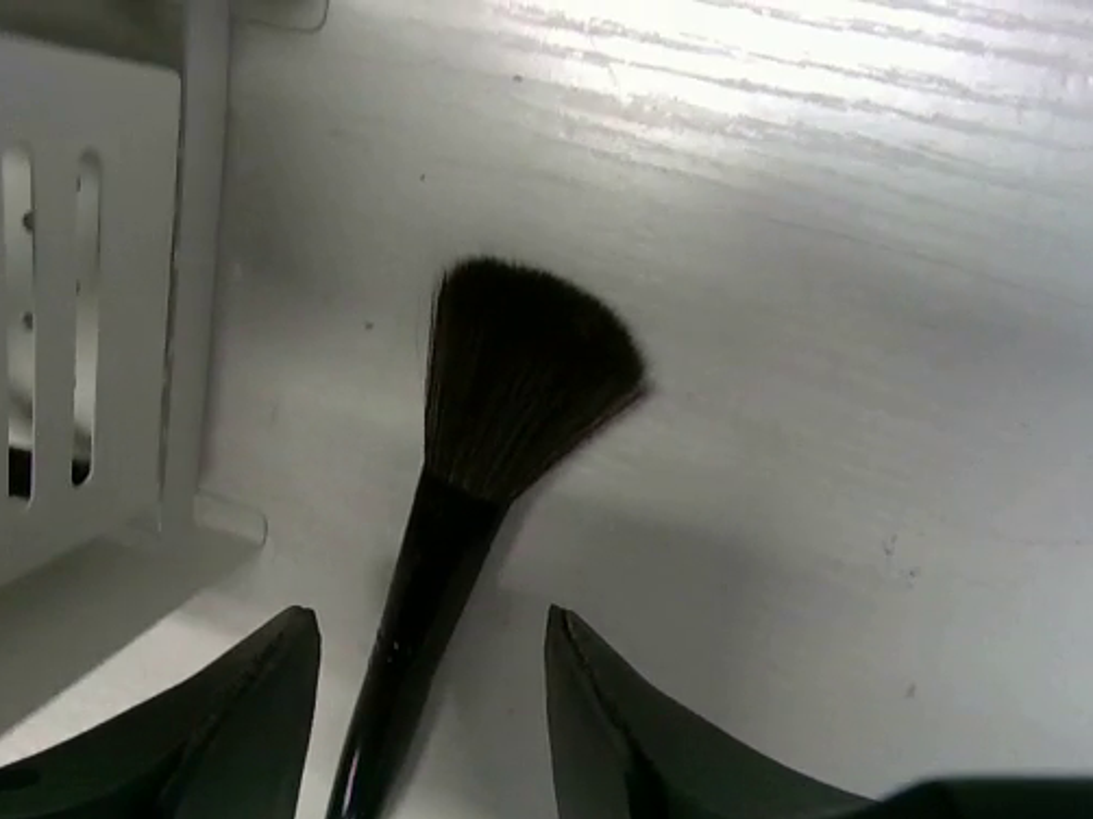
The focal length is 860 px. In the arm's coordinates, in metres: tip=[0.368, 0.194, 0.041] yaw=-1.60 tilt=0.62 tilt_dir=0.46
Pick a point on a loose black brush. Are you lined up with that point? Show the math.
Loose black brush: pixel (423, 571)
Going straight down, the gripper lands at: (468, 586)
Offset right in the picture ~ -0.009 m
Offset up in the picture ~ 0.002 m
Picture right, in the arm's axes = (cos(yaw), sin(yaw)) = (cos(-1.60), sin(-1.60)) = (-0.029, -1.000)
Picture up, in the arm's axes = (-sin(yaw), cos(yaw)) = (1.000, -0.029)
Move = offset right * picture right + offset up * picture up = -0.009 * (-0.029, -1.000) + 0.002 * (1.000, -0.029) = (0.002, 0.009) m
Target = tip + move = (0.368, 0.194) + (0.002, 0.009) = (0.370, 0.203) m
Distance to move = sqrt(0.002**2 + 0.009**2) = 0.009 m
Lined up (within 0.02 m)? 0.009 < 0.02, so yes
